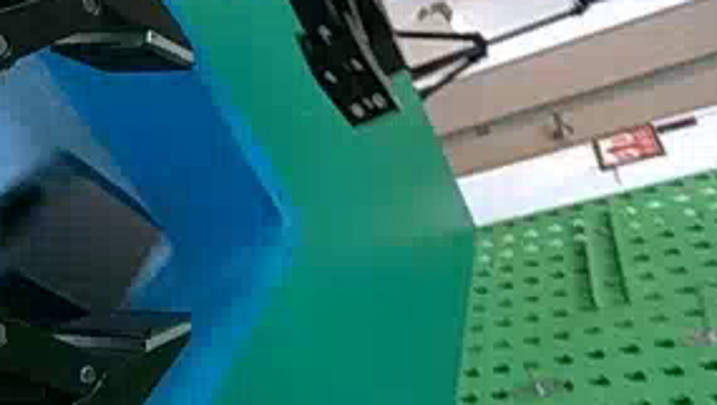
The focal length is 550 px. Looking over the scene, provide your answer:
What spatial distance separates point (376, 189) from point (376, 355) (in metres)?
0.248

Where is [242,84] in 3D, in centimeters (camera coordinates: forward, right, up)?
(58.9, -12.0, 12.5)

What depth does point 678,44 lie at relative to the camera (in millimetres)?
1766

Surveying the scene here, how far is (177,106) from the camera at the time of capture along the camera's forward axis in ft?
1.199

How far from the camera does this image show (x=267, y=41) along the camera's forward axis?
2.149ft

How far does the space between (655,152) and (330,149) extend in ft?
3.268

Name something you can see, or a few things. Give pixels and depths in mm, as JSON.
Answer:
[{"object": "red-and-white sign", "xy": [630, 147], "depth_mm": 1384}]

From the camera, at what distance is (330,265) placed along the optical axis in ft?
2.108

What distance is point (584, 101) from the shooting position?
1740 millimetres

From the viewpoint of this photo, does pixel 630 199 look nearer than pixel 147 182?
No

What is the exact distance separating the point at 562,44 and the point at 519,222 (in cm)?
142.1

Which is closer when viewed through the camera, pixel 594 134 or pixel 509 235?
pixel 509 235

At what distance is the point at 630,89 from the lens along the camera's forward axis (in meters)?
1.673

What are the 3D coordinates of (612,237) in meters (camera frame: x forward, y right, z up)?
(0.970, 0.476, -0.066)

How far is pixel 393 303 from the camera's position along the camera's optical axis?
0.754 meters

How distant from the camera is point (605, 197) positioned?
1.082 metres

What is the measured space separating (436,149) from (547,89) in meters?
0.997

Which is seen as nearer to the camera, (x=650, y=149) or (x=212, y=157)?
(x=212, y=157)
